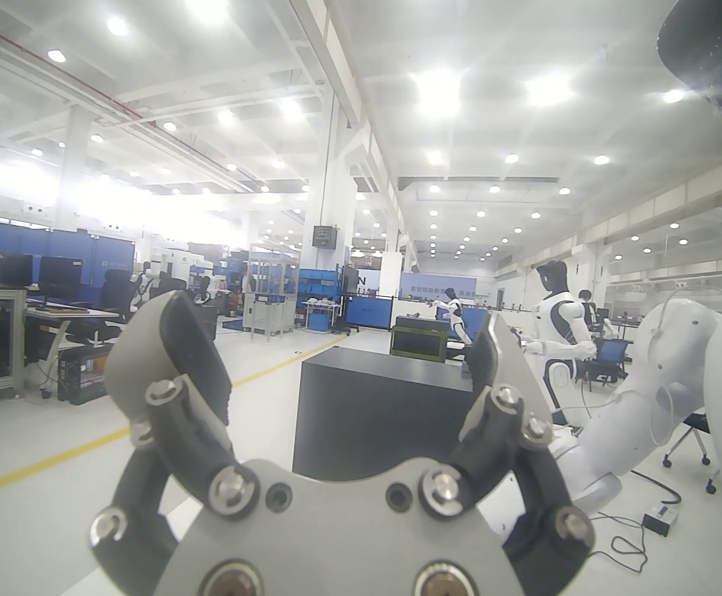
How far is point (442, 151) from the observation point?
7039mm

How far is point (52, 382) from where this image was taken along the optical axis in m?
2.356

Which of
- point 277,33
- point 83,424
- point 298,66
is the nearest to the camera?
point 83,424

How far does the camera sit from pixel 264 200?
25.958 ft

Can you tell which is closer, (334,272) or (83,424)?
(83,424)

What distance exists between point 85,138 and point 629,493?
9.496 meters

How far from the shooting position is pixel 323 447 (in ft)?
3.470

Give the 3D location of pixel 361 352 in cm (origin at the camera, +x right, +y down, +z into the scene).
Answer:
(0.0, 26.3, 136.4)

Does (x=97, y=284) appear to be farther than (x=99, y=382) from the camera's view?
Yes

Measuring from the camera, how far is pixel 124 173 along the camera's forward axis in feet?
20.611

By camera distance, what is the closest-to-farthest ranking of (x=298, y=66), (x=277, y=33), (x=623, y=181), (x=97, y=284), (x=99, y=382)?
(x=99, y=382), (x=97, y=284), (x=277, y=33), (x=298, y=66), (x=623, y=181)

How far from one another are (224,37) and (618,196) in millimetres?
9116

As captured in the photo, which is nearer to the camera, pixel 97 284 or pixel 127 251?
pixel 97 284

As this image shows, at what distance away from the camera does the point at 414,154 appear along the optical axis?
7.291 m

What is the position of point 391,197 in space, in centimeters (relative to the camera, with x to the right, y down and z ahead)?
(86.5, -282.5, 804.1)

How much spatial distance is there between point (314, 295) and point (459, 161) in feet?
16.429

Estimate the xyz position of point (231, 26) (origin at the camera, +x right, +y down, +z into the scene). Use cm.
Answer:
(-208.9, -441.5, 424.2)

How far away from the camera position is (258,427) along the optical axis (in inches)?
92.29

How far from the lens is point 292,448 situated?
211.7 centimetres

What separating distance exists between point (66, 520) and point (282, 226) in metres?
7.543

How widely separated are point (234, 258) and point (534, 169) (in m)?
7.772

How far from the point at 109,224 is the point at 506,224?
9.590 meters

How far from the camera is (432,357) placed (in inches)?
148.66
